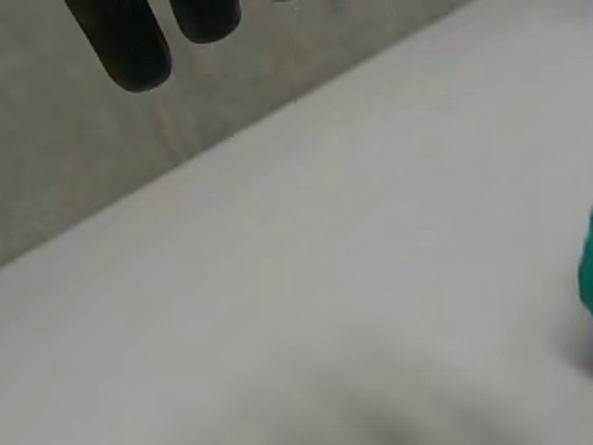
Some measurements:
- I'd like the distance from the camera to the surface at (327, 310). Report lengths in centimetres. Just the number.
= 34.4
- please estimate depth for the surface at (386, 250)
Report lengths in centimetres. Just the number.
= 37.0
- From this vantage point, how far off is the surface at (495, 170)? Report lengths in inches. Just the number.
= 15.5
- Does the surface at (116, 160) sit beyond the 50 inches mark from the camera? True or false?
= False.
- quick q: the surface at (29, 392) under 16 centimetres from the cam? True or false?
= False.
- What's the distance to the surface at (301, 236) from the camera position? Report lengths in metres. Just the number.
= 0.434
